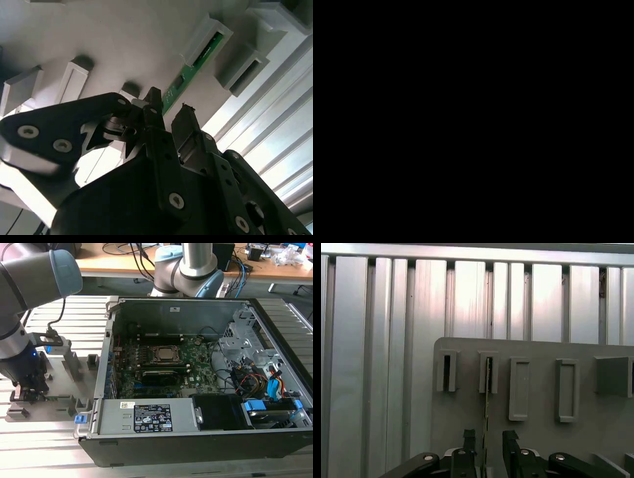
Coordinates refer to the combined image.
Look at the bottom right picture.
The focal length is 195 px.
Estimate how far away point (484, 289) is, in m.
0.199
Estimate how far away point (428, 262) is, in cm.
19.6
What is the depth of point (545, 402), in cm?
18.8
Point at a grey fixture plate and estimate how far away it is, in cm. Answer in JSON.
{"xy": [595, 439], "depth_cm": 18.9}
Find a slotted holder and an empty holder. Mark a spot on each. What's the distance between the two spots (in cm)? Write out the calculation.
Slotted holder: pixel (488, 371), depth: about 16.6 cm
Empty holder: pixel (519, 389), depth: about 18.0 cm
Gap in the image plane: about 3.4 cm
Depth gap = 18.0 - 16.6 = 1.4 cm
Total distance = sqrt(gap in the image plane^2 + depth gap^2) = sqrt(3.4^2 + 1.4^2) = 3.7 cm
